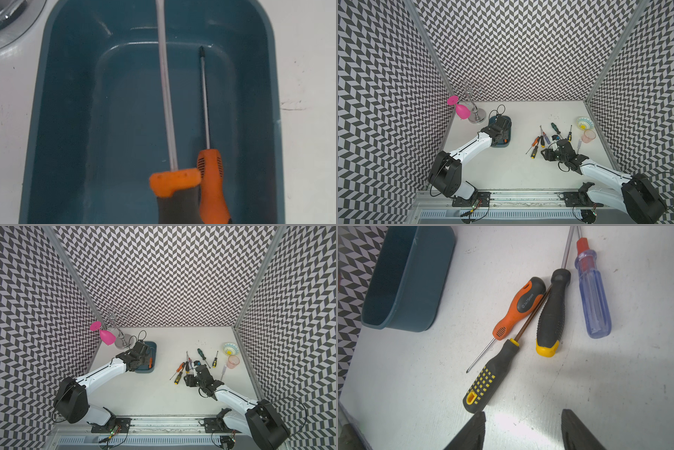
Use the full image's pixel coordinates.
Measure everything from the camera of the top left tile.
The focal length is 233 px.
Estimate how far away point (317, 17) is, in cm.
25.2
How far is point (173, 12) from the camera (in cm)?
20.8
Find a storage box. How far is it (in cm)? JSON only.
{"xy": [40, 187], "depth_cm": 16.3}
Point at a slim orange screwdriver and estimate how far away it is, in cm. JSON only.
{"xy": [214, 201], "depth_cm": 18.3}
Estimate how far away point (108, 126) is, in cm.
21.9
